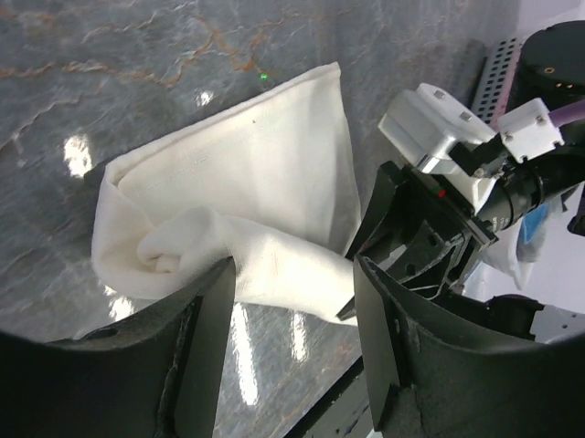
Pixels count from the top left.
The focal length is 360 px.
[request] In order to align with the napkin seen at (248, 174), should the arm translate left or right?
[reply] left
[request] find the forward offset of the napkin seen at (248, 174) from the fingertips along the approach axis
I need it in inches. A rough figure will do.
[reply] 3
